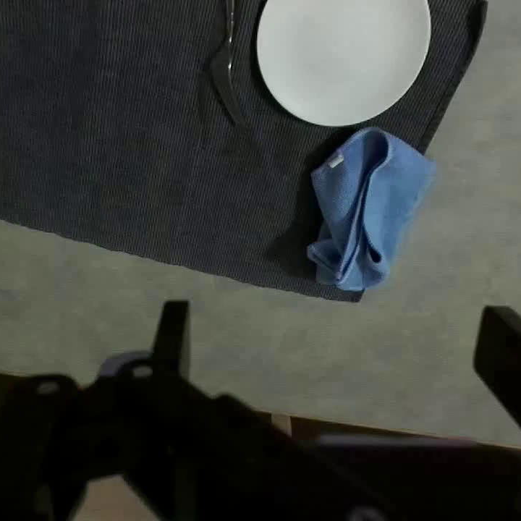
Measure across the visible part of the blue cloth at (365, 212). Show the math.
Actual size: about 10.1 cm
Edges: (314, 189), (405, 231)
Size in the image = sqrt((405 - 314)^2 + (231 - 189)^2) = 100 px
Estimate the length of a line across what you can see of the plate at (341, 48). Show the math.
Actual size: about 13.9 cm
Edges: (258, 62), (422, 62)
Size in the image = 422 - 258 = 164 px
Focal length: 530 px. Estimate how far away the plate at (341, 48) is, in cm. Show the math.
Depth = focal length * actual size / size in the image = 530 * 13.9 / 164 = 44.9 cm
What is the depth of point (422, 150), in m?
0.498
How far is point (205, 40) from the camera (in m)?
0.458
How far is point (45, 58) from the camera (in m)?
0.477
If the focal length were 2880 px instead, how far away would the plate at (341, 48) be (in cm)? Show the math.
Depth = focal length * actual size / size in the image = 2880 * 13.9 / 164 = 244.1 cm
